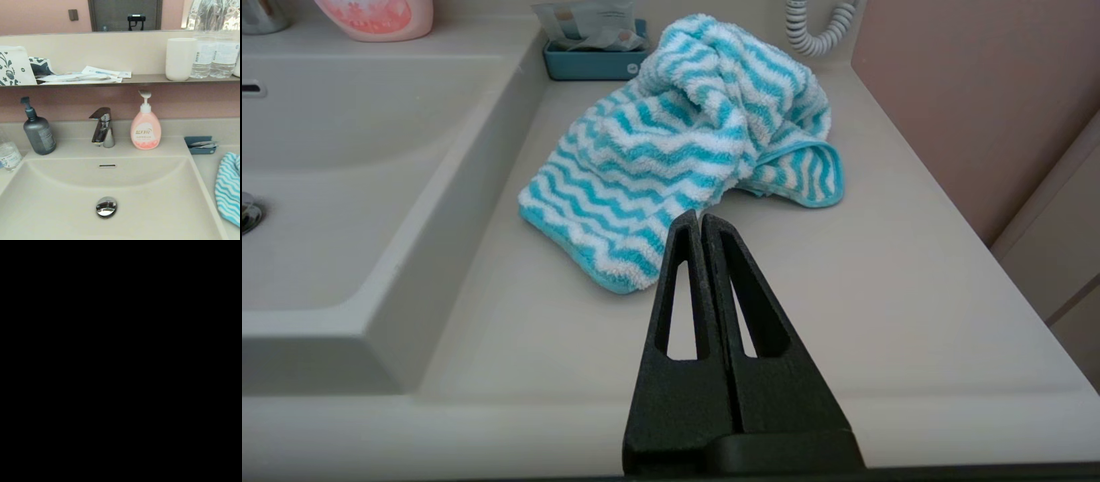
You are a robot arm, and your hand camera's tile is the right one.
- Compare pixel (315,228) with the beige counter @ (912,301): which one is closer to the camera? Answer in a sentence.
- Between pixel (315,228) and the beige counter @ (912,301), the one closer to the camera is the beige counter @ (912,301).
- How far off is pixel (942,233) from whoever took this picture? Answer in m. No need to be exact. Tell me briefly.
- Pixel (942,233) lies at roughly 0.32 metres from the camera.
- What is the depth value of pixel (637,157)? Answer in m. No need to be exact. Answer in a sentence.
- In this image, the depth of pixel (637,157) is roughly 0.29 metres.
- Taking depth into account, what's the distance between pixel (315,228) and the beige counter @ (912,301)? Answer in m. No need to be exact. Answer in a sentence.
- The actual distance between pixel (315,228) and the beige counter @ (912,301) is close to 0.50 metres.
